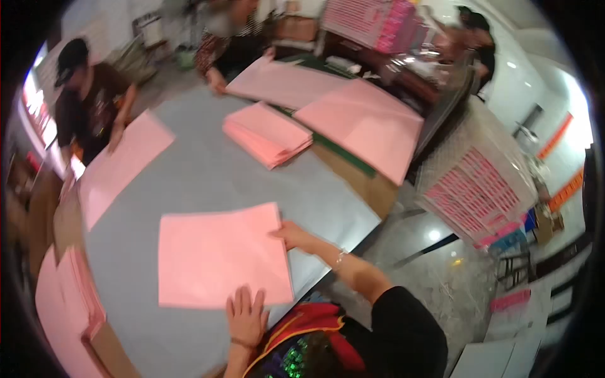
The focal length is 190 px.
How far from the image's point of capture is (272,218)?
474 millimetres

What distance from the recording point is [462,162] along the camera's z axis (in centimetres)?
49.3

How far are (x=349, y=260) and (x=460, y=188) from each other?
0.54m

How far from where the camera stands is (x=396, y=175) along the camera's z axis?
0.70 m

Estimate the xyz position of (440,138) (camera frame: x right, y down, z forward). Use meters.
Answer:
(0.626, -0.245, 0.698)

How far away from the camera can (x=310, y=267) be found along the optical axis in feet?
1.55

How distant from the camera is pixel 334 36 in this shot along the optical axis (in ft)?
3.60

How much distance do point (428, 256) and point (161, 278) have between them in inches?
60.77

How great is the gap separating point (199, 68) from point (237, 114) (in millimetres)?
473

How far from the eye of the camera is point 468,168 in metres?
0.48

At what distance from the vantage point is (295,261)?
0.47m

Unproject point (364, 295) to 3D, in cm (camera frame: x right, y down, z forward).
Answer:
(13.4, 22.6, 36.6)

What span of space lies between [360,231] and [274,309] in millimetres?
329

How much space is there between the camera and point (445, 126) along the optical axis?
2.227 ft

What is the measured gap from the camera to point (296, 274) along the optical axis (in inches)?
17.87

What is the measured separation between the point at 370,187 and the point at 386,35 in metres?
0.97

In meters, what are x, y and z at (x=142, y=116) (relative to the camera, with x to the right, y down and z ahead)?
(-0.745, -0.352, 0.619)

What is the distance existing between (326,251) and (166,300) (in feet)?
1.41
